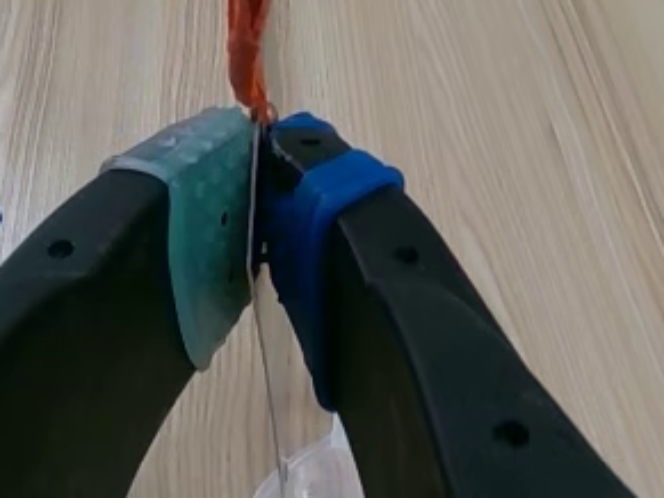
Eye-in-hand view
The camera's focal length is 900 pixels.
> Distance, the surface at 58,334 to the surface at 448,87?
roughly 465 millimeters
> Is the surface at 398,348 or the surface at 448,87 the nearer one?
the surface at 398,348
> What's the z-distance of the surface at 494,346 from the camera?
roughly 78 millimeters
